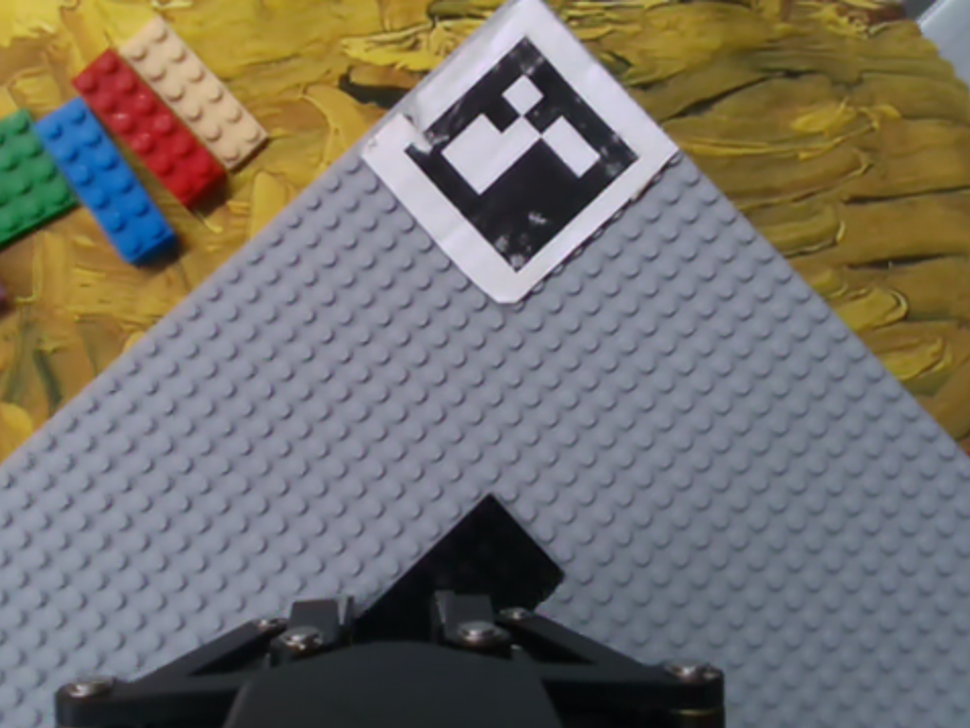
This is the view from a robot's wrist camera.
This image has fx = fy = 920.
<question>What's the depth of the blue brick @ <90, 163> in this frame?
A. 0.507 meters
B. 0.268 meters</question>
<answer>B</answer>
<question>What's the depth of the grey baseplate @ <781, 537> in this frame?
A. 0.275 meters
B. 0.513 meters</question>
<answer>A</answer>
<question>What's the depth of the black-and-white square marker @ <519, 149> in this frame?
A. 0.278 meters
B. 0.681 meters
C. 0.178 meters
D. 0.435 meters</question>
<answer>A</answer>
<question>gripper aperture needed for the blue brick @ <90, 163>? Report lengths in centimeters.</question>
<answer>1.6 centimeters.</answer>
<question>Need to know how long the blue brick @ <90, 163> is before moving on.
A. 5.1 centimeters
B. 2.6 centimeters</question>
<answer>A</answer>
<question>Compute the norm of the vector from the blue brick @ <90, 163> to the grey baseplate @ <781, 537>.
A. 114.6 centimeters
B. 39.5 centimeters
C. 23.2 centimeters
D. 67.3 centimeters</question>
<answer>C</answer>
